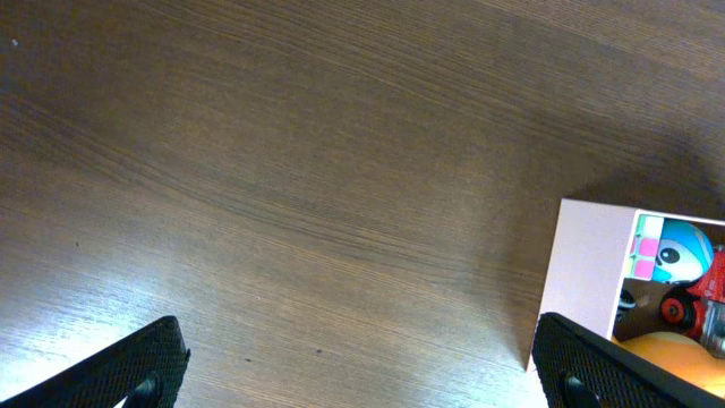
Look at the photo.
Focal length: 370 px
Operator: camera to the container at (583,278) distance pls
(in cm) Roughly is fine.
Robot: 31 cm.
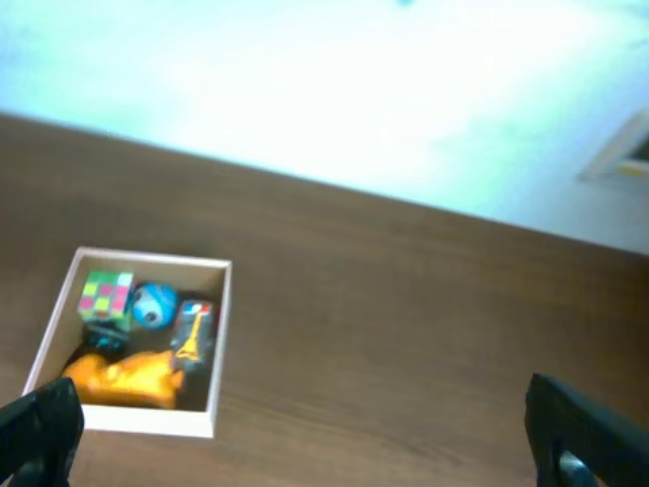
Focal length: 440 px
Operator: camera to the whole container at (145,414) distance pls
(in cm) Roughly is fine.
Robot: 43 cm.
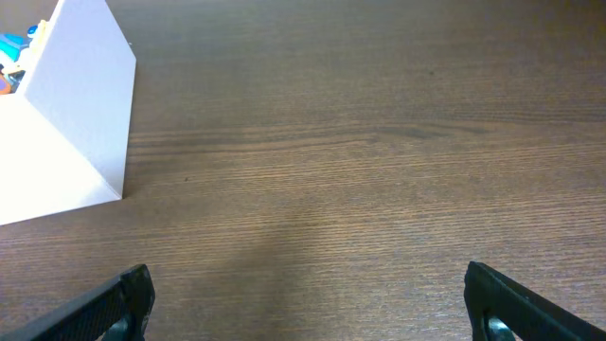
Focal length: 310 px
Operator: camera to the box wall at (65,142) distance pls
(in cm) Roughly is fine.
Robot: 18 cm.
